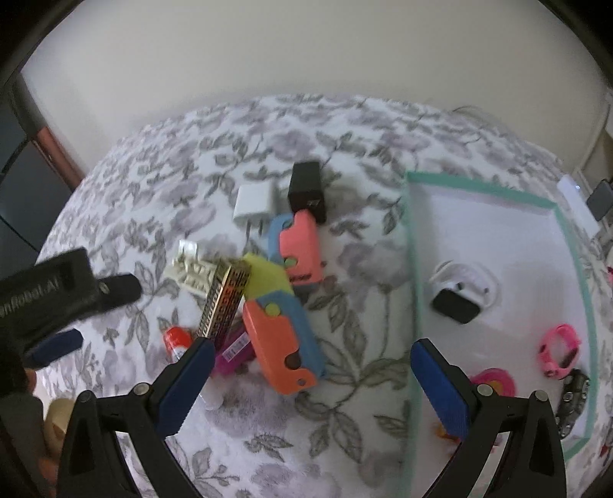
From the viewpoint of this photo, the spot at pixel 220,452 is 13 cm away.
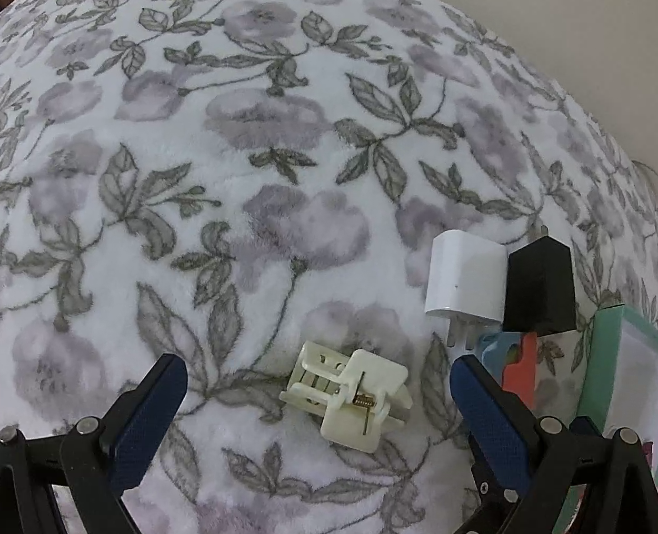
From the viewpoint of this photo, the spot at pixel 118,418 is 6 cm away.
